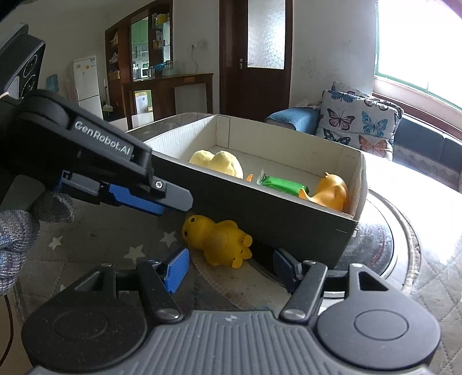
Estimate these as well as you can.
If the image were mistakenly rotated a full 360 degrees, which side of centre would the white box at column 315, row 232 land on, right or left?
right
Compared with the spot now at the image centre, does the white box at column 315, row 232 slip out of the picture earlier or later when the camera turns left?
earlier
